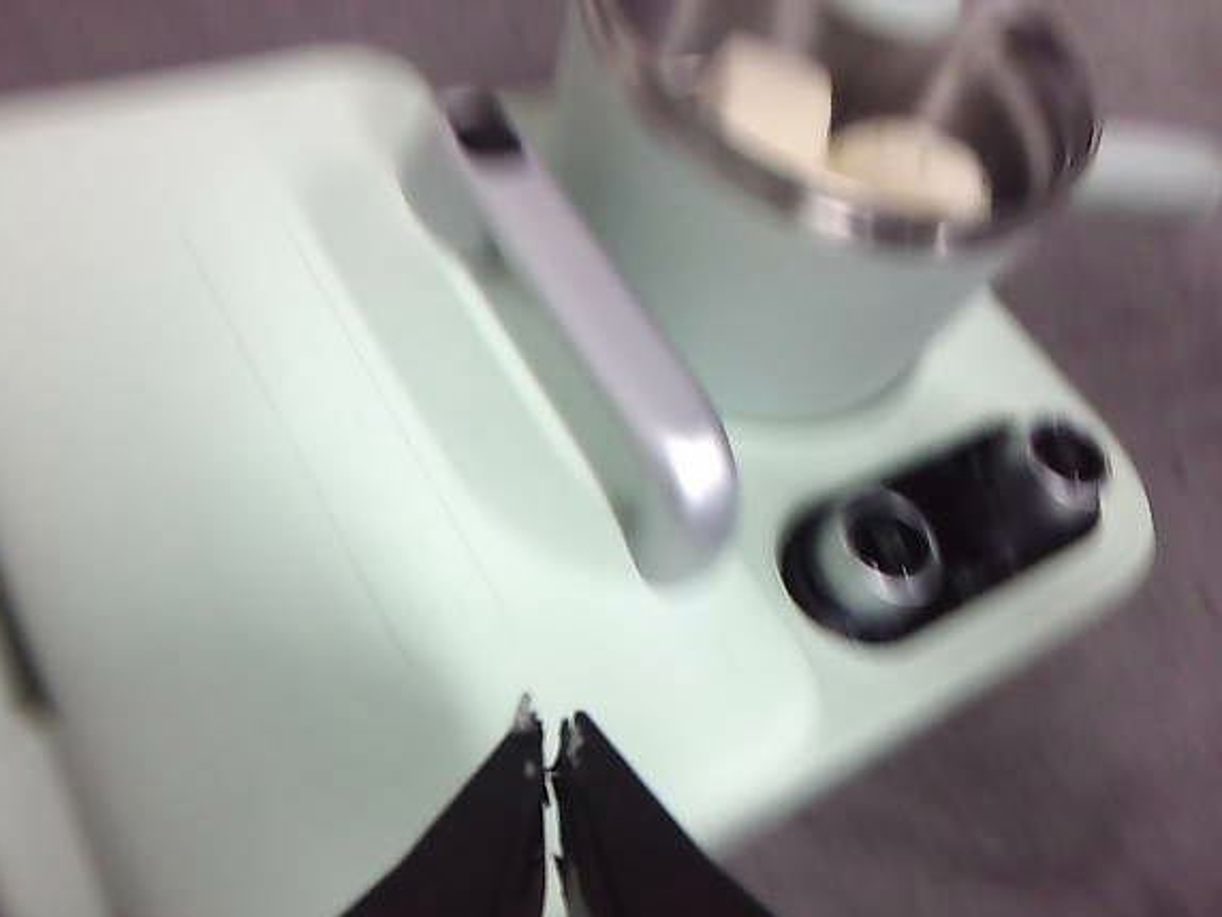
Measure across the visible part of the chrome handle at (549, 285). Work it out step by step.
True span ≈ 13.5 cm
Opposite edges: (444, 115), (716, 554)
Span in the image = √((716 − 444)² + (554 − 115)²) = 516 px
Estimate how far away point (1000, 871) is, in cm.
32.2
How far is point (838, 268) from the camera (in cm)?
25.6
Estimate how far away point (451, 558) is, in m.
0.236
